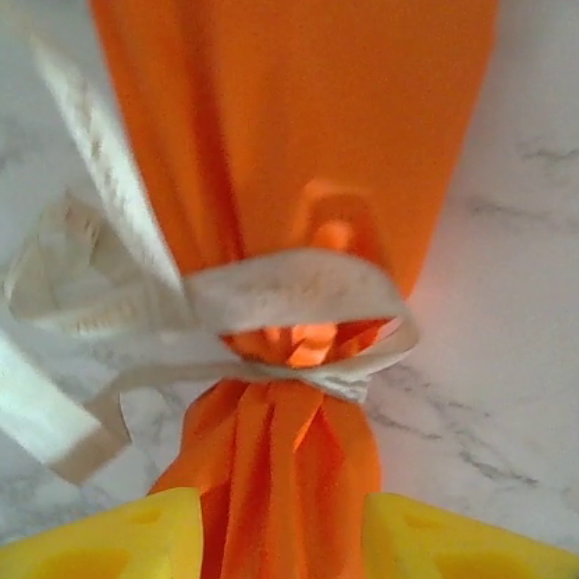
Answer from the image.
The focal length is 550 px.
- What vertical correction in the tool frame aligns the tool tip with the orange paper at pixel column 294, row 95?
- Up 6.1 cm.
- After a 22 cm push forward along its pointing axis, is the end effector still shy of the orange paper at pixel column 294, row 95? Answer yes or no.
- No.
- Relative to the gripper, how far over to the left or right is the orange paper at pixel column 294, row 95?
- Right 0.3 cm.
